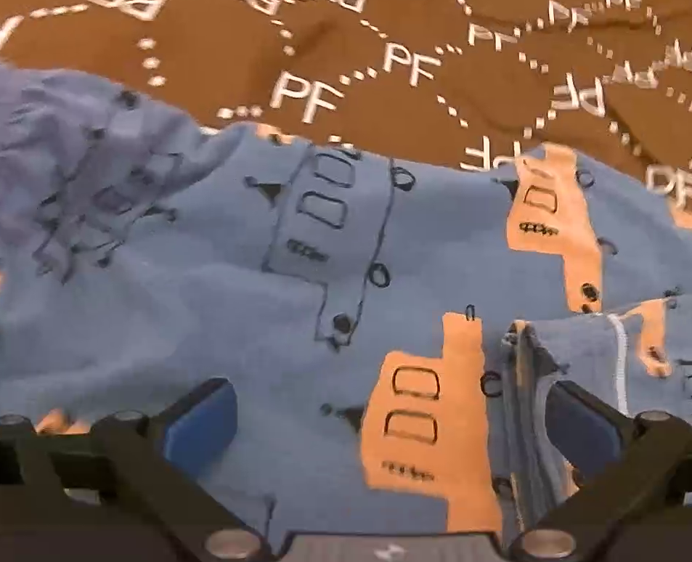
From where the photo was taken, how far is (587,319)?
177mm

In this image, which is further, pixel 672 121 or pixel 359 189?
pixel 672 121

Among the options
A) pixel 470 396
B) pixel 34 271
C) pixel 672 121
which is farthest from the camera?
pixel 672 121

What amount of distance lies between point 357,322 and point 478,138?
0.434ft

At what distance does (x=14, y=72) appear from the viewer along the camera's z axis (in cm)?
14.8

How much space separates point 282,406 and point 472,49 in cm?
24.2

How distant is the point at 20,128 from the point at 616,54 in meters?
0.345

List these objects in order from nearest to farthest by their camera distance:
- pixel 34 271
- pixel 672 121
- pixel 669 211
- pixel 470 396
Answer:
pixel 34 271 → pixel 470 396 → pixel 669 211 → pixel 672 121

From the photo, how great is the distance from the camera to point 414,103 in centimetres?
26.9

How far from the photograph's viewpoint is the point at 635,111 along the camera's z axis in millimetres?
262

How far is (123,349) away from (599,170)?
218 mm

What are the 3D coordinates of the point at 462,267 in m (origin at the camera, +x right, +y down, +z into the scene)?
(0.046, -0.005, 0.210)

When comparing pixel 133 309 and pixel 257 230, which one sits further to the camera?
pixel 257 230

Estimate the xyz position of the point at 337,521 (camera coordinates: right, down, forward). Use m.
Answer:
(-0.003, 0.066, 0.139)

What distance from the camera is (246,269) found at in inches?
7.45

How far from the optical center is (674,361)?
0.184m

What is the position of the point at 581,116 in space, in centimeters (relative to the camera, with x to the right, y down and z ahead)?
(12.6, -8.9, 26.3)

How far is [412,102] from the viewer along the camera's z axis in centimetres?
26.8

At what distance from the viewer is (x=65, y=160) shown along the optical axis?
0.530ft

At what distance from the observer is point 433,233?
206 millimetres

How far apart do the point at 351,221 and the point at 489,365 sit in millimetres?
71

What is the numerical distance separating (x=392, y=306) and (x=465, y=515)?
0.262 feet

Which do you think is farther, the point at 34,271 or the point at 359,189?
the point at 359,189
